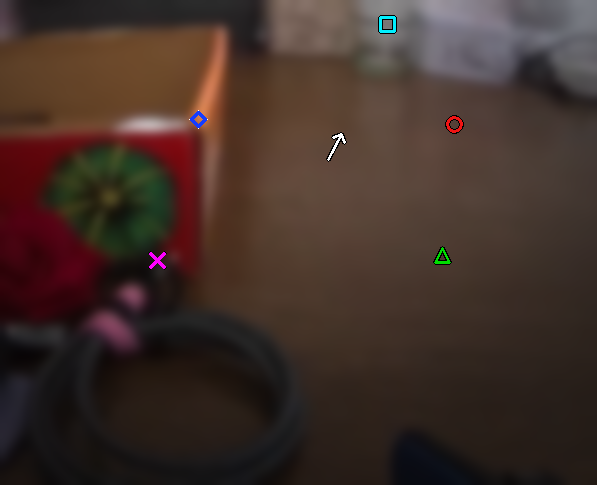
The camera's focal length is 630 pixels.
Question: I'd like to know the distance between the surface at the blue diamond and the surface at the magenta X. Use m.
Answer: 0.061

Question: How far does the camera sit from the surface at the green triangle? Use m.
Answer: 0.320

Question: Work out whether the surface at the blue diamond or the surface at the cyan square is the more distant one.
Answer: surface at the cyan square

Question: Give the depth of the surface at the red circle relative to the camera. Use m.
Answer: 0.514

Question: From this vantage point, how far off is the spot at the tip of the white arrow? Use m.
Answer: 0.470

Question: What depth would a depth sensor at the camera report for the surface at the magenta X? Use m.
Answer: 0.246

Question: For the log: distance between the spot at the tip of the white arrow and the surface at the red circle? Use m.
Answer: 0.110

